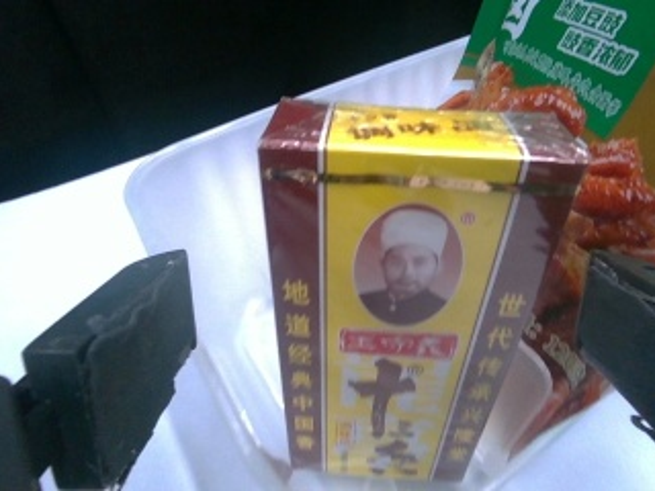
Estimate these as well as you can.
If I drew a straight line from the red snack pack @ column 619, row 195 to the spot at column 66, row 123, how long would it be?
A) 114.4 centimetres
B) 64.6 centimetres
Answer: A)
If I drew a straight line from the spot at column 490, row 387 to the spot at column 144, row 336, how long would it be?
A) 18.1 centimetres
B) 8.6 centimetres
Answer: B)
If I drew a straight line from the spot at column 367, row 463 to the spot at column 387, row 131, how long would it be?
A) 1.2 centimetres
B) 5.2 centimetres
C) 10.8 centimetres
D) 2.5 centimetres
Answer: C)
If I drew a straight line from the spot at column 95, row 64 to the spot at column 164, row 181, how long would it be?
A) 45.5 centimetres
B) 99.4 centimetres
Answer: B)
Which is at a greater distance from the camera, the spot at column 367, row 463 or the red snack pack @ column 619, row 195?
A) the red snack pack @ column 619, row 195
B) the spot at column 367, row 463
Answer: B)
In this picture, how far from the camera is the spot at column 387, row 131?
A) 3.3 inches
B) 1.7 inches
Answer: A)
